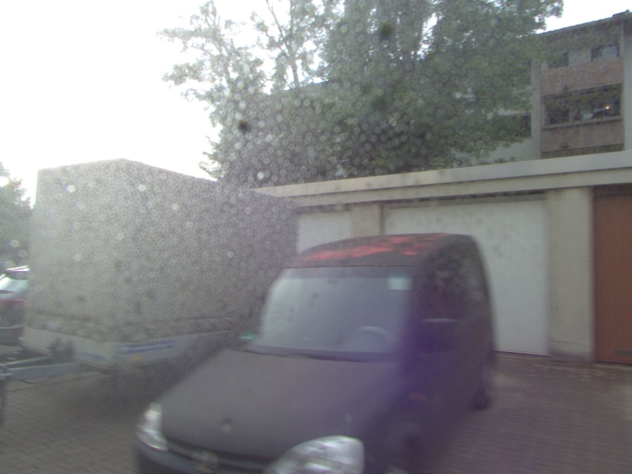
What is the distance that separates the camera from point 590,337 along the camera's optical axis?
6.48m

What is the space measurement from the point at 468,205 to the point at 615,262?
2.04 meters

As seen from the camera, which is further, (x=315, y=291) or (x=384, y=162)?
(x=384, y=162)

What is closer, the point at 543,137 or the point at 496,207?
the point at 496,207

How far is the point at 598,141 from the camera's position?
2336 cm

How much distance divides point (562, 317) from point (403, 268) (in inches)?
159

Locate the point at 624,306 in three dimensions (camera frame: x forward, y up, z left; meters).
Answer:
(6.40, -0.87, -3.97)

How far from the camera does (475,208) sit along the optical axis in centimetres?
743

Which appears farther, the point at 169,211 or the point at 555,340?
the point at 555,340

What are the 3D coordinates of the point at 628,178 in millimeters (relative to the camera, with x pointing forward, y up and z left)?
(6326, 704, -3941)

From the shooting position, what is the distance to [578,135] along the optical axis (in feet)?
78.0

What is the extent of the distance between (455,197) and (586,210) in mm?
1759

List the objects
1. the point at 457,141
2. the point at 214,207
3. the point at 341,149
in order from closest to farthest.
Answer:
the point at 214,207
the point at 457,141
the point at 341,149

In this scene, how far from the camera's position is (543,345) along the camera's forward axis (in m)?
6.89

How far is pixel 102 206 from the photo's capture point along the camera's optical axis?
472 centimetres

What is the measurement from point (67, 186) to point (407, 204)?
16.4 feet

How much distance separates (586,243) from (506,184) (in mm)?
1274

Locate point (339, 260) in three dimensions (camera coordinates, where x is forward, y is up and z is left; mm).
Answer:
(4046, -191, -187)

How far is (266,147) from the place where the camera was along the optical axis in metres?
18.1

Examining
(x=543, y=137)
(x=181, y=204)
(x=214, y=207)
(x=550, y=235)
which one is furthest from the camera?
(x=543, y=137)

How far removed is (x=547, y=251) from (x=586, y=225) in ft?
1.94

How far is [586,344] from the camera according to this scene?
6.49m

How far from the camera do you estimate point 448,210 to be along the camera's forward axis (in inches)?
301
